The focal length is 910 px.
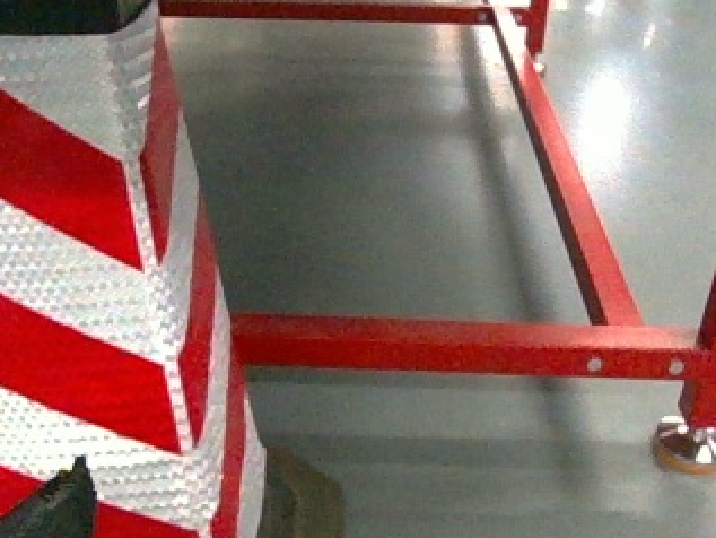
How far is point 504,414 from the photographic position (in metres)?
1.03

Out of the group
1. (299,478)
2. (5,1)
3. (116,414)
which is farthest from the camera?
(299,478)

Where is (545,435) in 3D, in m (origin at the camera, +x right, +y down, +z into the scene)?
(0.206, 0.184, 0.994)

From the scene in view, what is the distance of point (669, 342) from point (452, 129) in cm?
98.2

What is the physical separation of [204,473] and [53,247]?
0.19 m

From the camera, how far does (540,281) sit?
4.157 feet

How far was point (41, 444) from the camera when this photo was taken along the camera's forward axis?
1.900ft

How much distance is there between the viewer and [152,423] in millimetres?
577

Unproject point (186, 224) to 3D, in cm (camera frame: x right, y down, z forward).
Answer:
(-11.2, -2.8, 59.5)

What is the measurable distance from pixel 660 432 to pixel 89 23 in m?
0.74

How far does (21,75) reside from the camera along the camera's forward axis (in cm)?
49.1

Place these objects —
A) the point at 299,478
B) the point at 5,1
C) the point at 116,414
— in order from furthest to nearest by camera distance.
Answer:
the point at 299,478 → the point at 116,414 → the point at 5,1

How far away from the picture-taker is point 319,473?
0.88m

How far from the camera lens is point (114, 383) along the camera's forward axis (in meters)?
0.56

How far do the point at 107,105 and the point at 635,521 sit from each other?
657 mm

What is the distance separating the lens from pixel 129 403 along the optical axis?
1.871 feet

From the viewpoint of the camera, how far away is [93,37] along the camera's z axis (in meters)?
0.49

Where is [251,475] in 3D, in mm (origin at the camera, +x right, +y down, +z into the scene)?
(-85, 166, 719)

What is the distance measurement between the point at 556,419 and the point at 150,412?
0.57m

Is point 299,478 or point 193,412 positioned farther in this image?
point 299,478

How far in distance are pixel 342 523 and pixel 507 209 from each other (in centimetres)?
76.9

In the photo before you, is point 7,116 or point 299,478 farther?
point 299,478
